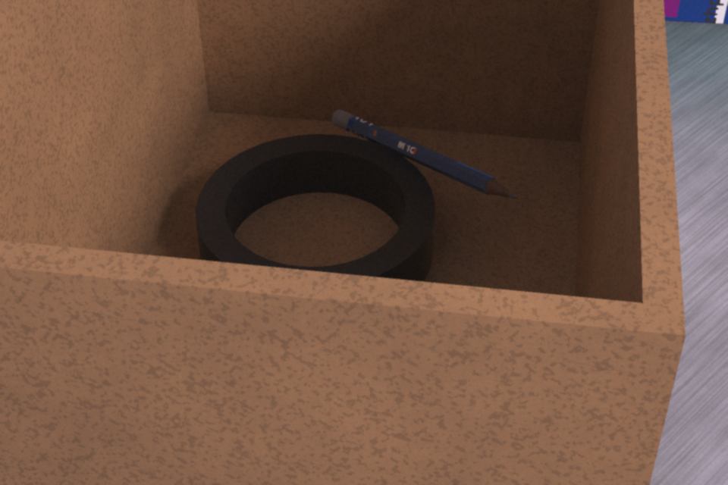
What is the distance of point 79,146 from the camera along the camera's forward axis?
430 mm

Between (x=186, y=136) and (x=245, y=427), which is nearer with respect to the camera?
(x=245, y=427)

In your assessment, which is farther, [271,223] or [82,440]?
[271,223]

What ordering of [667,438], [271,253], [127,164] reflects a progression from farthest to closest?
[271,253]
[127,164]
[667,438]

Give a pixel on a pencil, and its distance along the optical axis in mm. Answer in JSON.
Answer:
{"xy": [421, 154], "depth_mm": 528}

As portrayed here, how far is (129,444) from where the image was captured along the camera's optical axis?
31.2 cm

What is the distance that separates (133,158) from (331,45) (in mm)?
124

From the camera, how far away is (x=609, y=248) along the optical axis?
0.364 metres

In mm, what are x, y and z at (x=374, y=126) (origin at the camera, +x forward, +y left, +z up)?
(550, -5, 52)

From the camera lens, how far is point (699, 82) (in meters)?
0.627

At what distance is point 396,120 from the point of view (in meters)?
0.593

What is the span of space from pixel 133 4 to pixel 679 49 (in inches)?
12.31

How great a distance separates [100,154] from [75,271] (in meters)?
0.186

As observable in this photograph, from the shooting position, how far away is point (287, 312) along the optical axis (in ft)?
0.891

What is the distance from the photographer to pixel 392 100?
58.5 cm

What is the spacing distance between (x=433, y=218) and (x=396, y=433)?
222mm

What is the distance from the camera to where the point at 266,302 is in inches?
10.65

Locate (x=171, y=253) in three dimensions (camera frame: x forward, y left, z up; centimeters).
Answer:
(52.8, 8.3, -0.5)
